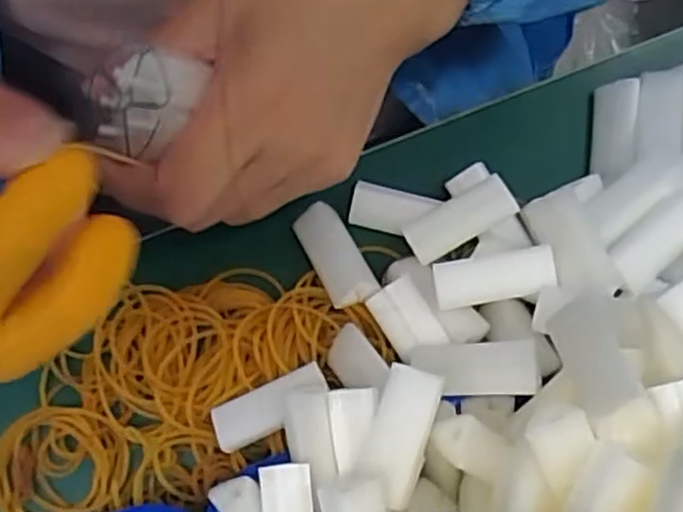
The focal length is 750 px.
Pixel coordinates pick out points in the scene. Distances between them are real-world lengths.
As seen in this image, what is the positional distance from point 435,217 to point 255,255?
7.8 centimetres

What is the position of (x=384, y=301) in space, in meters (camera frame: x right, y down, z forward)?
(0.017, 0.018, 0.301)

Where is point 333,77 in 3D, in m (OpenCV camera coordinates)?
(-0.003, -0.061, 0.255)

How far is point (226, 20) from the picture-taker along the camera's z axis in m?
0.255

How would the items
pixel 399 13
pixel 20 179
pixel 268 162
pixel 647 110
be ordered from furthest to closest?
pixel 647 110 → pixel 399 13 → pixel 268 162 → pixel 20 179

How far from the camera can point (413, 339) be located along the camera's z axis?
295 millimetres

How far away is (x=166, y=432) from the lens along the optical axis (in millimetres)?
294

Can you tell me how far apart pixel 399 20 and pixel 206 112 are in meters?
0.086

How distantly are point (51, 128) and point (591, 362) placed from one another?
0.555ft

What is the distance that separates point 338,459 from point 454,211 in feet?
0.374

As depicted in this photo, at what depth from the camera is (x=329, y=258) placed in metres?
0.312

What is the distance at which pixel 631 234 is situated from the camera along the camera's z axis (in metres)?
0.297

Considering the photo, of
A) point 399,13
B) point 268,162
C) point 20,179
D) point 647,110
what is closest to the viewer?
point 20,179

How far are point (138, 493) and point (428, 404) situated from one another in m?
0.125

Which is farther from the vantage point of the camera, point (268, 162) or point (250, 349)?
point (250, 349)

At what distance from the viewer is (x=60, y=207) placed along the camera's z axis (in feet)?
0.587

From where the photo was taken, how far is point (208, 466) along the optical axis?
0.973 ft

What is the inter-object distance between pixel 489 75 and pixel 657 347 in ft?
0.817

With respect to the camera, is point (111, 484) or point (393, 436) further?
point (111, 484)

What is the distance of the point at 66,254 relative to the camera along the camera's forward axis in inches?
7.28

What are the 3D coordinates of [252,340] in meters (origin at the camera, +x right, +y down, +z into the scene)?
(-0.036, 0.034, 0.298)

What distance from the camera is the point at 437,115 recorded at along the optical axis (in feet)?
1.388

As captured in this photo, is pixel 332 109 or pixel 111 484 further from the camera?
pixel 111 484
